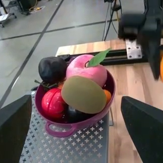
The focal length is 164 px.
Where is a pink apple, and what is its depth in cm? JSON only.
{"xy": [87, 69], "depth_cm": 28.1}
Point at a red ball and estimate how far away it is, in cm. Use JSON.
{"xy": [52, 104], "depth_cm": 28.5}
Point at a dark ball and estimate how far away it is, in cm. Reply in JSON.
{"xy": [52, 68], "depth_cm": 30.4}
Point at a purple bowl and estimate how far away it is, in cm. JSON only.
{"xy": [73, 127], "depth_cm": 23.8}
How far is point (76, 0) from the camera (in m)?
3.94
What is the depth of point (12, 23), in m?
3.97
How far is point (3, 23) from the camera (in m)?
4.14
